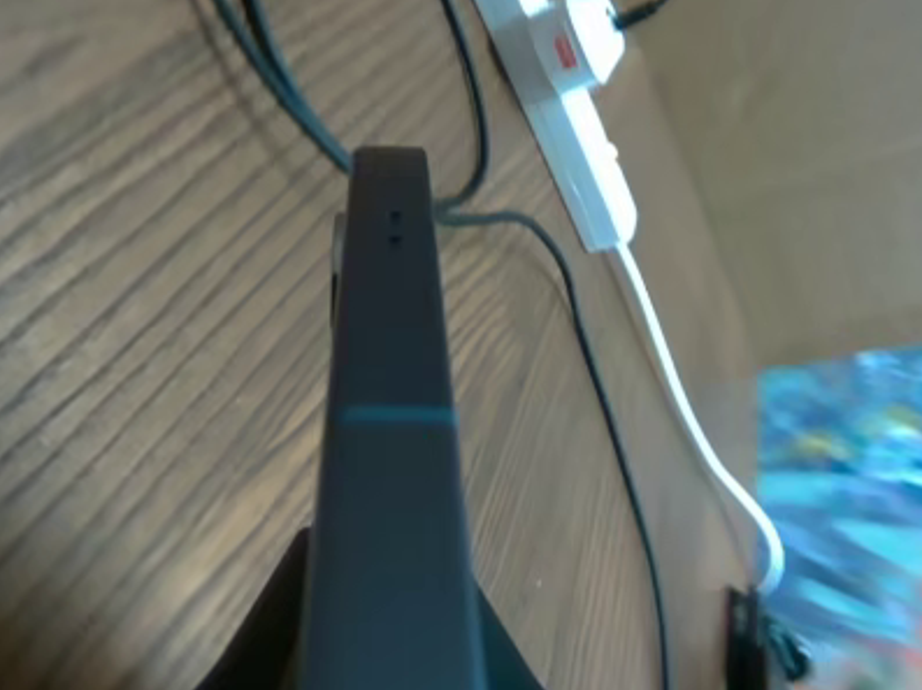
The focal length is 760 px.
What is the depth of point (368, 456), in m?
0.07
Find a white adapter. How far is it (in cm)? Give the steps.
Location: (558, 40)
Opposite edges: (519, 95), (622, 48)
Span in pixels = sqrt((622 - 519)**2 + (95 - 48)**2) = 113 px
Actual span ~ 6.2 cm
Depth = focal length * actual span / span in pixels = 760 * 6.2 / 113 = 41.7 cm
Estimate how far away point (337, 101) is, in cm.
28.5
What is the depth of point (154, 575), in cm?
17.4
